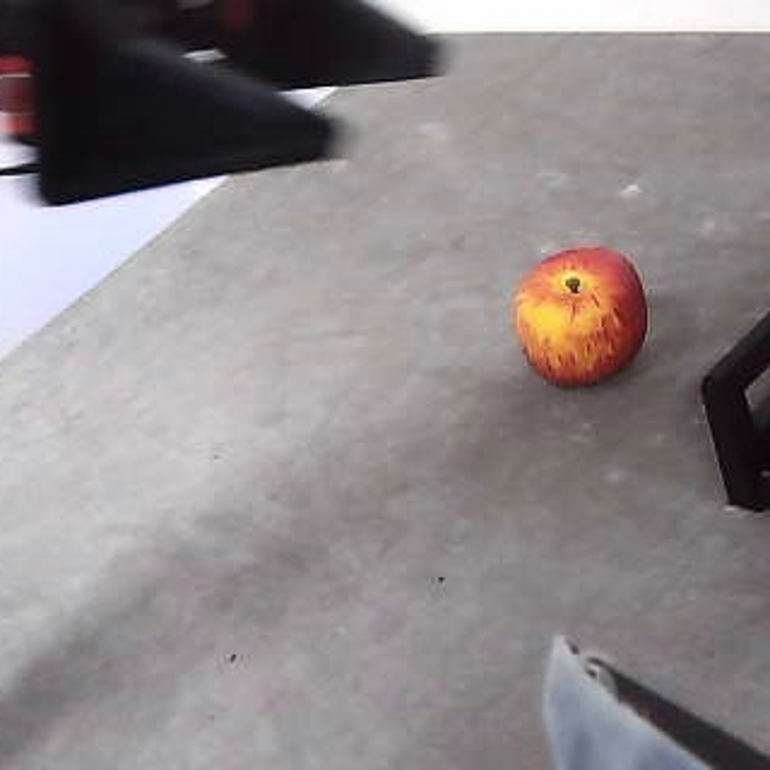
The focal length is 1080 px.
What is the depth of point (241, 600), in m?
0.620
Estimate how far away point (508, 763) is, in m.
0.474
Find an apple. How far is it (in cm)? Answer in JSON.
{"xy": [581, 306], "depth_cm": 57.7}
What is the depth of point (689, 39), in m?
0.834
